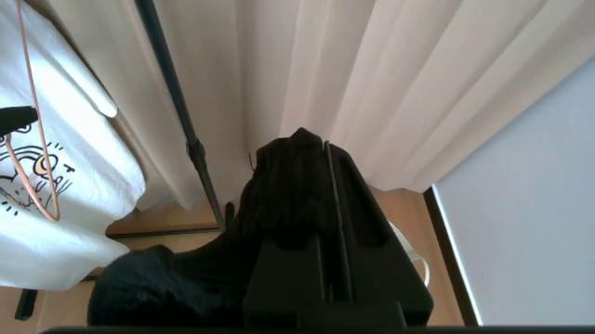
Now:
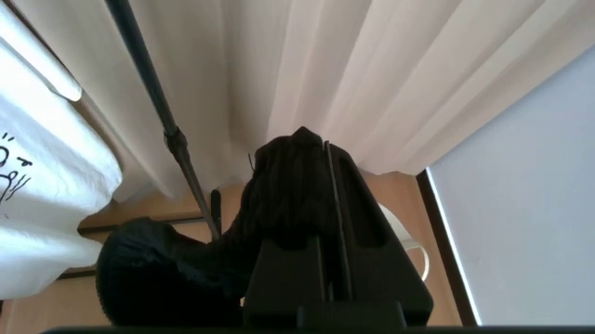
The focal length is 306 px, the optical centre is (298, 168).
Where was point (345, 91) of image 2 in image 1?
[346, 110]
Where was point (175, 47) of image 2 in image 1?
[197, 72]
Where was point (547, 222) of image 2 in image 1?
[545, 235]
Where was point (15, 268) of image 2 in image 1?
[54, 261]
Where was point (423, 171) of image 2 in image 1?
[429, 188]
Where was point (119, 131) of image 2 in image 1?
[146, 144]
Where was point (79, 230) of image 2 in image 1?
[106, 234]
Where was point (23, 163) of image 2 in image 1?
[68, 170]
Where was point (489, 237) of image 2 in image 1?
[493, 251]
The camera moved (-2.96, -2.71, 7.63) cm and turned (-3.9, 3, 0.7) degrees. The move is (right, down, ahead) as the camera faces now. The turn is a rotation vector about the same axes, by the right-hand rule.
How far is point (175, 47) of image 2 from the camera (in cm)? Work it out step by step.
Match in image 1: (197, 72)
Lens distortion: small
Without the rotation = (197, 72) rotated by (3.9, -3, -0.7) degrees = (175, 48)
Disparity in y = 48 − 47 = 1 px, too small to triangulate
Estimated depth ≈ 57.5 cm
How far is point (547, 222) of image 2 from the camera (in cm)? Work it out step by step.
Match in image 1: (545, 235)
Lens distortion: small
Without the rotation = (545, 235) rotated by (3.9, -3, -0.7) degrees = (518, 209)
Disparity in x = 518 − 547 = -29 px
Pixels from centre = 518 − 298 = 220 px
Depth = (focal length × move right − pixels from centre × move ahead) / disparity = (306 × (-2.96) − 220 × 7.63) / (-29) = (-905.76 − 1678.6) / (-29) = -2584.36 / (-29) = 89.1 cm
